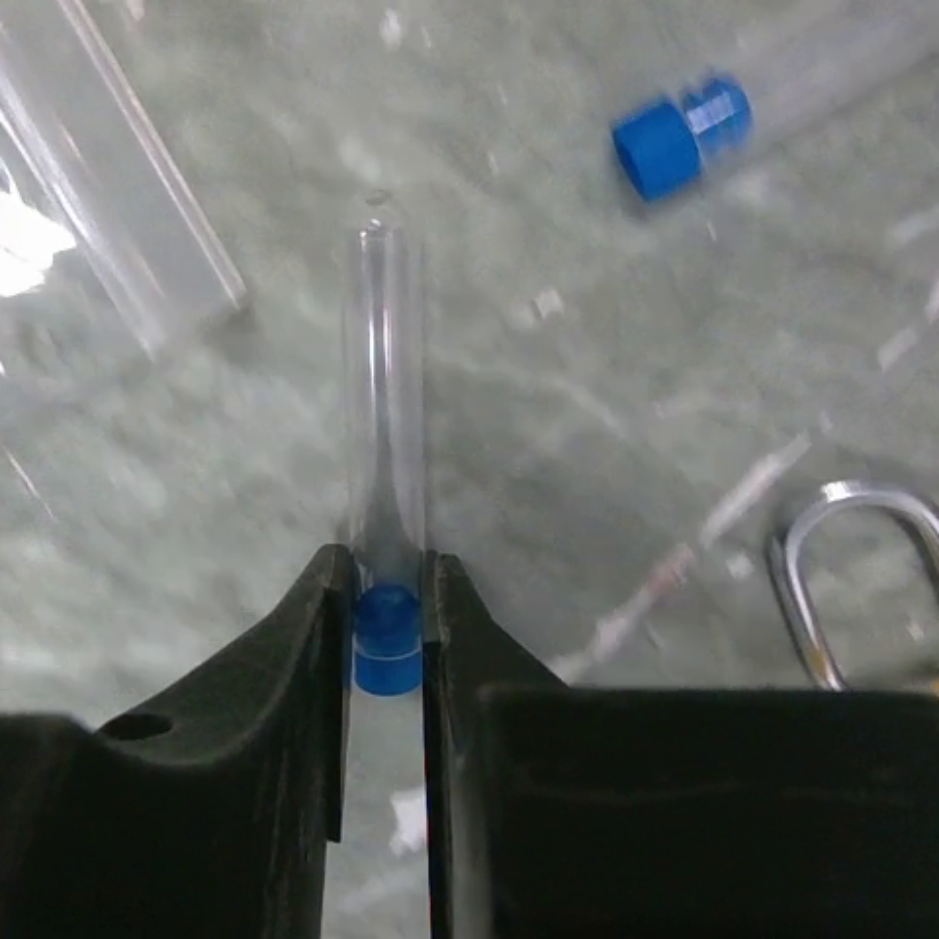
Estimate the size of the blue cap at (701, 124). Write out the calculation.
Real span ≈ 1.9 cm
Opposite edges: (625, 168), (746, 99)
Span in pixels = √((746 − 625)² + (168 − 99)²) = 139 px
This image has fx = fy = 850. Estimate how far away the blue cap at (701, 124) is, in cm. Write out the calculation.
Depth = focal length × real span ÷ span in pixels = 850 × 1.9 ÷ 139 = 11.6 cm
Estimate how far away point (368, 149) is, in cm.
12.9
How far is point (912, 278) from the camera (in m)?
0.133
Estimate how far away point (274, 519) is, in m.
0.151
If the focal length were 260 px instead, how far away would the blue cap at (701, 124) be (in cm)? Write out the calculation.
Depth = focal length × real span ÷ span in pixels = 260 × 1.9 ÷ 139 = 3.6 cm
